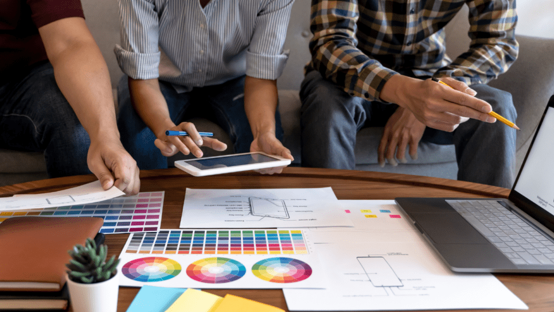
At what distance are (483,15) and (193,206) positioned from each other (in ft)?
3.31

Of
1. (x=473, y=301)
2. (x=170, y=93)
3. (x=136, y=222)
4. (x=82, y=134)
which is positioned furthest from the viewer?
(x=170, y=93)

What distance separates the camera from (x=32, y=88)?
1.03 meters

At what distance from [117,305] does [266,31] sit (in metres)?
0.84

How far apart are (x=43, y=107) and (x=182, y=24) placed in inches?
15.7

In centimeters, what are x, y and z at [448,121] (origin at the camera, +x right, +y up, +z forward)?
(35, 7, 85)

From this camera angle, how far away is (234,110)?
120cm

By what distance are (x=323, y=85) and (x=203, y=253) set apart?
0.77 meters

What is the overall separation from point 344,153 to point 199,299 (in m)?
0.77

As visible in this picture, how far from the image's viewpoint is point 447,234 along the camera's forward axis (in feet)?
1.93

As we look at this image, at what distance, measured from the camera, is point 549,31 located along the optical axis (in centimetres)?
195

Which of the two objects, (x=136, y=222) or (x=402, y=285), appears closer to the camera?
(x=402, y=285)

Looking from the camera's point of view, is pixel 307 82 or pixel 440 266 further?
pixel 307 82

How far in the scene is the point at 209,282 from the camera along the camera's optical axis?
0.47 m

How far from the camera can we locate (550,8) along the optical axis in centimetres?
192

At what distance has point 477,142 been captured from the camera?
1.10 m

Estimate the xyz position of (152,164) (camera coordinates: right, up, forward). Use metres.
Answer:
(-0.34, -0.02, 1.13)

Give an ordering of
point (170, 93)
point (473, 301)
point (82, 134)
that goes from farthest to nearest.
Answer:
point (170, 93), point (82, 134), point (473, 301)

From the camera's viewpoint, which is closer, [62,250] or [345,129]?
[62,250]

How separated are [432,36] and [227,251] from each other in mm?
1066

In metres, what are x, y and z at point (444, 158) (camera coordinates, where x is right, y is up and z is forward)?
(0.57, -0.01, 1.42)

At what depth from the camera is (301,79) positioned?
1742 millimetres

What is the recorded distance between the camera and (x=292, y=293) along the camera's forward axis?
45 cm
